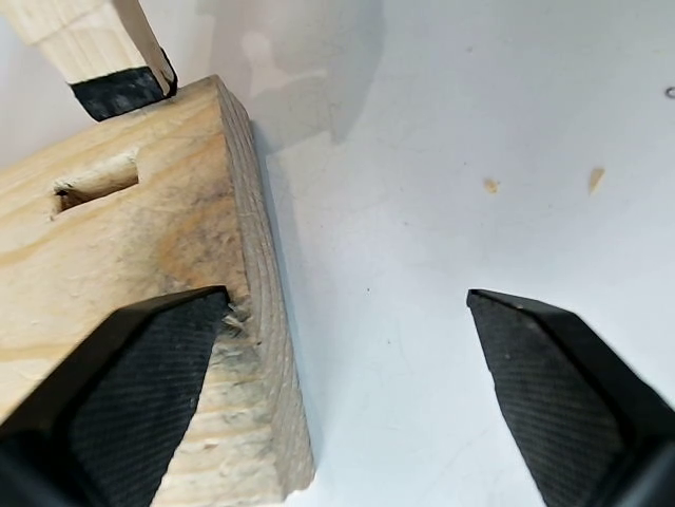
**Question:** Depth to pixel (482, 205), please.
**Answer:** I'd say 12.0 cm.

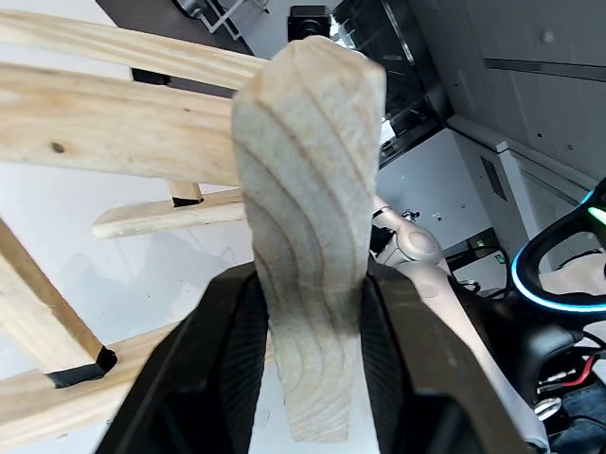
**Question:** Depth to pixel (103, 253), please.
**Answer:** I'd say 34.2 cm.

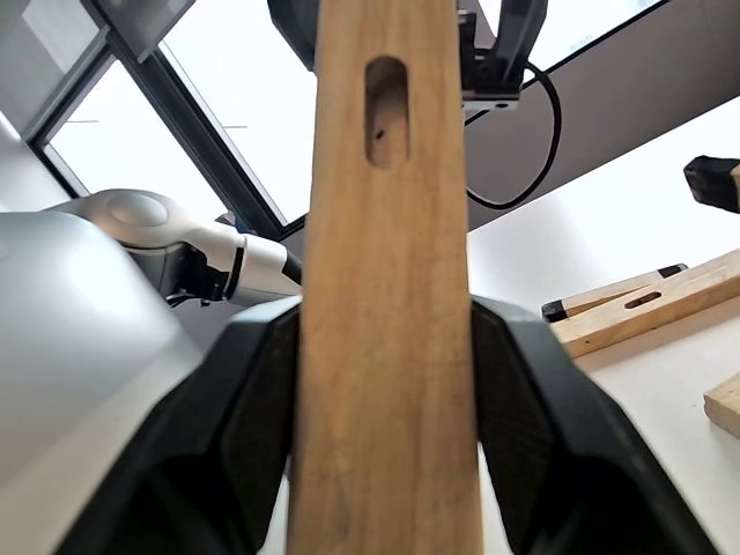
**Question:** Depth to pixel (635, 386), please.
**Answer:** I'd say 26.3 cm.

